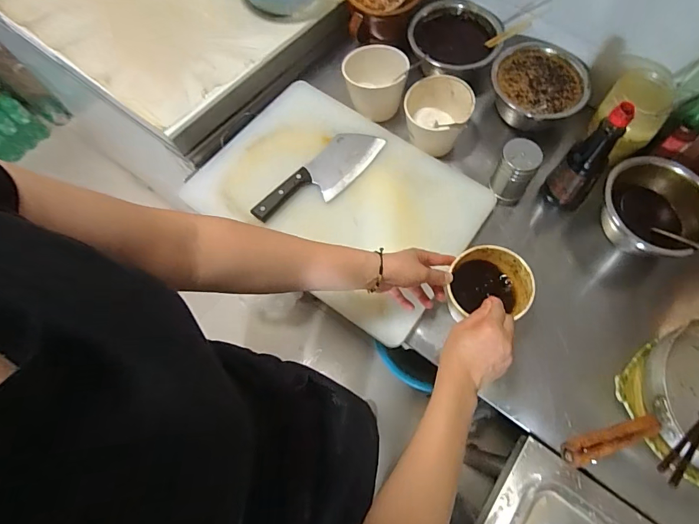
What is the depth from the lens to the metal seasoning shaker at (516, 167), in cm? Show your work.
Edge pixels: (532, 140), (498, 201)
Actual span across the view ≈ 11.5 cm
Apparent span = √((532 − 498)² + (201 − 140)²) = 70 px
Focal length ≈ 410 px
Depth = focal length × actual span ÷ apparent span = 410 × 11.5 ÷ 70 = 67.4 cm
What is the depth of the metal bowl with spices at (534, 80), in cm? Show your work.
Edge pixels: (491, 85), (590, 85)
Actual span across the view ≈ 18.5 cm
Apparent span = 590 − 491 = 99 px
Depth = focal length × actual span ÷ apparent span = 410 × 18.5 ÷ 99 = 76.6 cm
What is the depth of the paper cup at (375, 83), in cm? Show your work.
Edge pixels: (378, 44), (378, 123)
Actual span across the view ≈ 14.6 cm
Apparent span = 123 − 44 = 79 px
Depth = focal length × actual span ÷ apparent span = 410 × 14.6 ÷ 79 = 75.8 cm
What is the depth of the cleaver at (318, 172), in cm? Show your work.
Edge pixels: (264, 222), (366, 135)
Actual span across the view ≈ 22.5 cm
Apparent span = √((366 − 264)² + (222 − 135)²) = 134 px
Depth = focal length × actual span ÷ apparent span = 410 × 22.5 ÷ 134 = 68.8 cm
